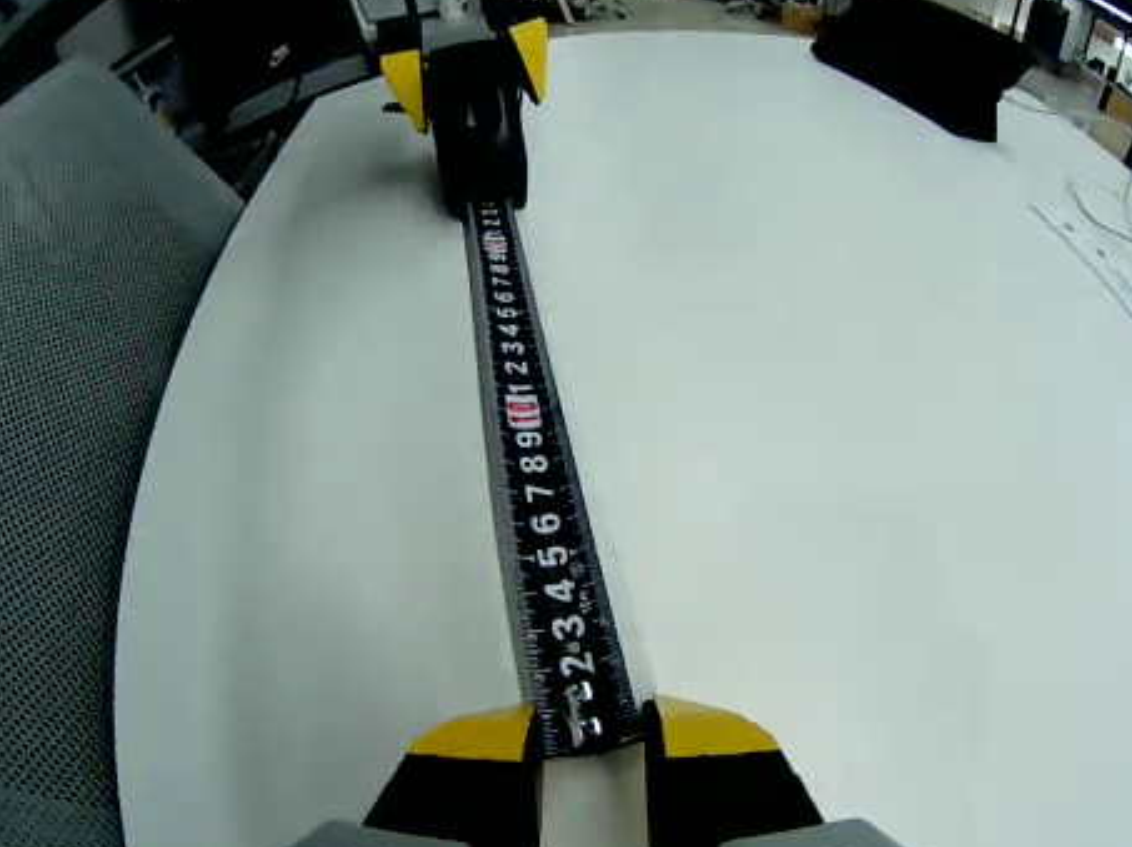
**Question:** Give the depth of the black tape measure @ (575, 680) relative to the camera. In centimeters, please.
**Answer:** 12 cm.

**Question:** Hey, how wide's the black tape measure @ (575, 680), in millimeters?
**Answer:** 24 mm.

